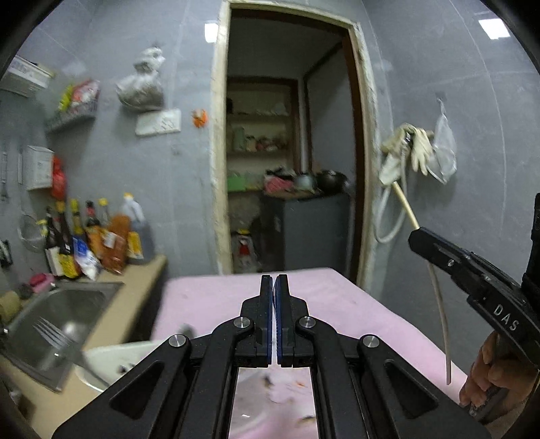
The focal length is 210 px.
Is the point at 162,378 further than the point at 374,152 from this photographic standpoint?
No

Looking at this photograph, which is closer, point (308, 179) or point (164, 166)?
point (164, 166)

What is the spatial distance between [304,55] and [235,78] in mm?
729

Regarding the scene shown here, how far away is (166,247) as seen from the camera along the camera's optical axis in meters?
0.723

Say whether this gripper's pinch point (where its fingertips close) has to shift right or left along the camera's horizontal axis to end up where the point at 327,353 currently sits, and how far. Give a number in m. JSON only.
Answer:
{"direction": "right", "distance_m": 0.020}

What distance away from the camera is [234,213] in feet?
6.766

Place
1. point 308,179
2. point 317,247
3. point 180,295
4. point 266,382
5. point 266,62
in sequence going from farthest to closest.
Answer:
point 266,62, point 308,179, point 317,247, point 180,295, point 266,382

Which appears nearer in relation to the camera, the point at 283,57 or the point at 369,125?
the point at 369,125

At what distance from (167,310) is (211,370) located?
419mm

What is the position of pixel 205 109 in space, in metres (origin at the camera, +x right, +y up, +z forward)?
(-0.243, 0.435, 0.647)

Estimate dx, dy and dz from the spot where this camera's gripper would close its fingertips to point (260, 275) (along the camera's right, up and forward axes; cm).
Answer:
(-3.0, -9.3, 42.3)

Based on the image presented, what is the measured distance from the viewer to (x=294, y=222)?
121.6 cm

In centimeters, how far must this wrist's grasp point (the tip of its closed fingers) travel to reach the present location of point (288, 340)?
5.9

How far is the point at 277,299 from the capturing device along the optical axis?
0.104 metres

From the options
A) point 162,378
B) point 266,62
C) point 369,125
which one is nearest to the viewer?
point 162,378

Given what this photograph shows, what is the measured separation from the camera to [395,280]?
0.922m

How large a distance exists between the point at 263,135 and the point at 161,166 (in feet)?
5.098

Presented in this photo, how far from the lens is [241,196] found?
81.17 inches

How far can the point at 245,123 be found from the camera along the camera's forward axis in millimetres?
1918

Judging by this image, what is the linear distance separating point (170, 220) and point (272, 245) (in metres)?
0.855

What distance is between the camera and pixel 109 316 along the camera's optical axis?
13.17 inches

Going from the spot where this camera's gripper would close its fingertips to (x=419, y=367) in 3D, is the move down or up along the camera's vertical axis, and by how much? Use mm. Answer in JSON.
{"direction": "down", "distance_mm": 185}

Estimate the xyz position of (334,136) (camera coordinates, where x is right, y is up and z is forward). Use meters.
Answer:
(0.486, 0.694, 1.420)

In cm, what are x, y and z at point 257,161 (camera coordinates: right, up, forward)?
(-14.0, 67.9, 203.3)

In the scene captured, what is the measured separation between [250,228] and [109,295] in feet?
4.905

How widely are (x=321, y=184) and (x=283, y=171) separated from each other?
30.63 inches

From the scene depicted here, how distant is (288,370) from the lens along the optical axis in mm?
257
